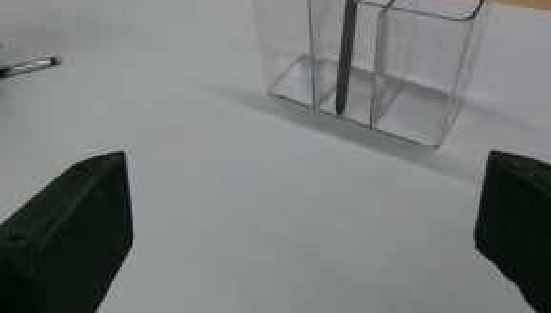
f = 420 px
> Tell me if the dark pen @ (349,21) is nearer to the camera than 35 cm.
yep
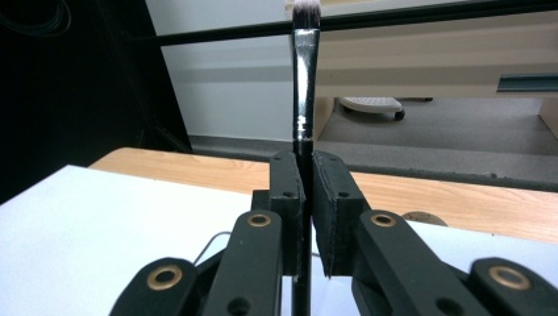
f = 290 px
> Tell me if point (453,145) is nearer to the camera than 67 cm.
nope
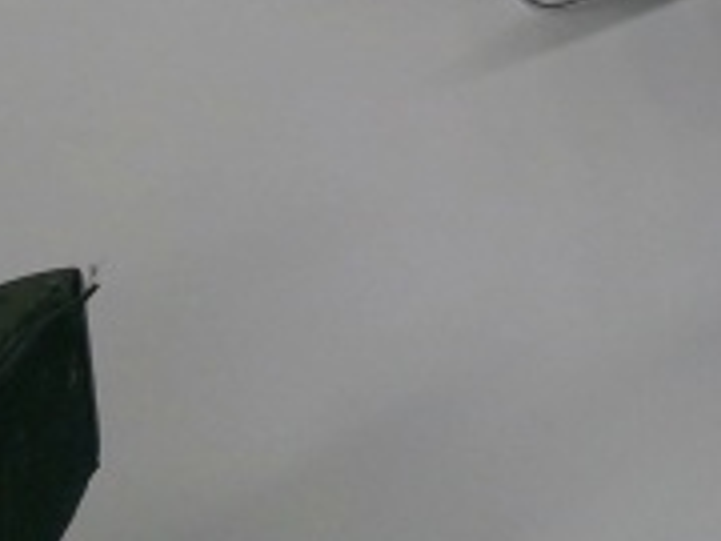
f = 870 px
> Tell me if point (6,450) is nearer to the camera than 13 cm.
yep
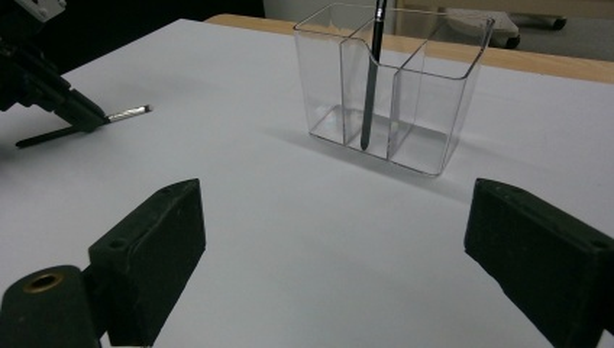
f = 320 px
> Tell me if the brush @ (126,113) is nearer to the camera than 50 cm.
yep
